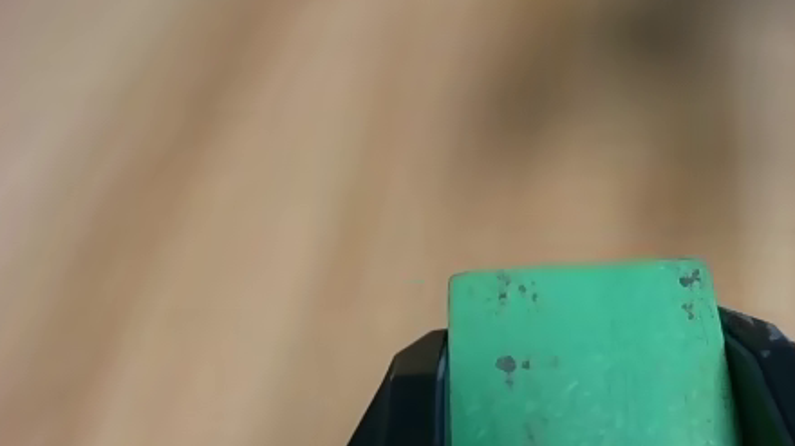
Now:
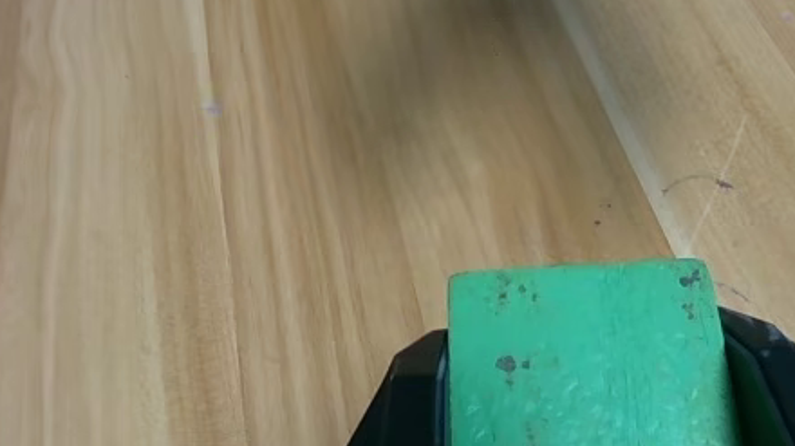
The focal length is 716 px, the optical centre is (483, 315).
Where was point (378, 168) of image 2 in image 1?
[543, 130]
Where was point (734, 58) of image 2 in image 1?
out of view
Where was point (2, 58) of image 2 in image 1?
out of view
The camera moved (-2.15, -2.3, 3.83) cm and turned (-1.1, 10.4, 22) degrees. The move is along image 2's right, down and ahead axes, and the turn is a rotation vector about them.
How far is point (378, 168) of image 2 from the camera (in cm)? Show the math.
Match in image 1: (543, 130)
Lens distortion: small
Corrected for the turn = (543, 130) rotated by (1.1, -10.4, -22) degrees = (338, 129)
Parallax in x = 338 − 378 = -40 px
Pixels from centre = 338 − 483 = -145 px
Depth = (focal length × move right − pixels from centre × move ahead) ÷ parallax = (716 × (-2.15) − (-145) × 3.83) ÷ (-40) = (-1539.4 − (-555.35)) ÷ (-40) = -984.05 ÷ (-40) = 24.6 cm
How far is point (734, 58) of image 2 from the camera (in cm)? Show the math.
Match in image 1: out of view, so can't triangulate
Estimated depth ≈ 25.6 cm
